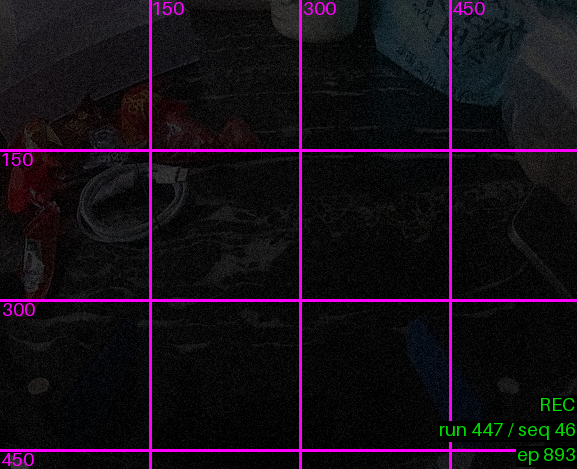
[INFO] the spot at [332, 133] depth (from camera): 22.2cm
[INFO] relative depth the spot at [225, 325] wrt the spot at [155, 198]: -4.2cm
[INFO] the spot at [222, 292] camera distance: 15.7cm
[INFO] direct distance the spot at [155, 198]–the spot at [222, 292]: 7.9cm
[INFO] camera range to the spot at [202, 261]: 16.6cm
